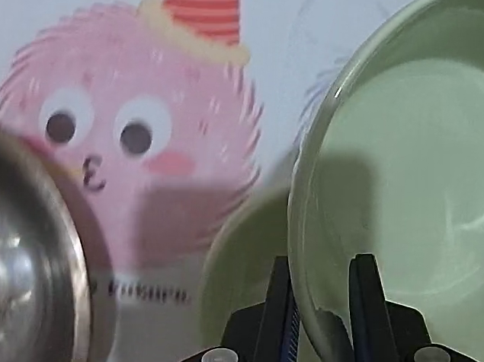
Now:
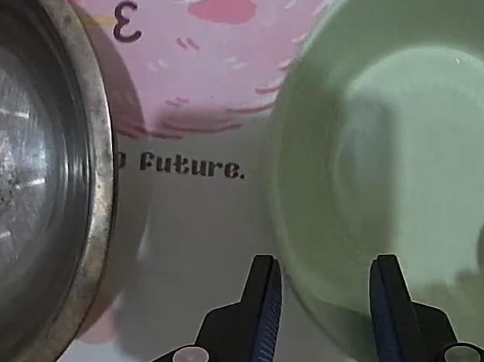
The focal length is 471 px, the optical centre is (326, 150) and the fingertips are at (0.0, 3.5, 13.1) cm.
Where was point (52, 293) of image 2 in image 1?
out of view
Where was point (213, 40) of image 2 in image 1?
[163, 191]
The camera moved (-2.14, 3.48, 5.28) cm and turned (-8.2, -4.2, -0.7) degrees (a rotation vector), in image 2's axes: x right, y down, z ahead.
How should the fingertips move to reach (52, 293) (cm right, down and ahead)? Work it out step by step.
In image 1: out of view, so can't triangulate
Depth ~ 14.7 cm
Right of the camera ~ -10.1 cm
Down from the camera ~ 5.3 cm
From the fingertips = (right, down, depth) - fingertips = (-10.1, 5.3, 14.7) - (0.0, 3.5, 13.1) = (-10.1, 1.8, 1.6) cm
Between the fingers? no
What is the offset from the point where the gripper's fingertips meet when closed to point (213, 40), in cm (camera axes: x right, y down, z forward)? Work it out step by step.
In image 1: (163, 191)
Lens distortion: too large to triangulate
Depth ~ 20.0 cm
Right of the camera ~ -5.0 cm
Down from the camera ~ -4.9 cm
From the fingertips = (right, down, depth) - fingertips = (-5.0, -4.9, 20.0) - (0.0, 3.5, 13.1) = (-5.0, -8.4, 6.9) cm
Between the fingers? no
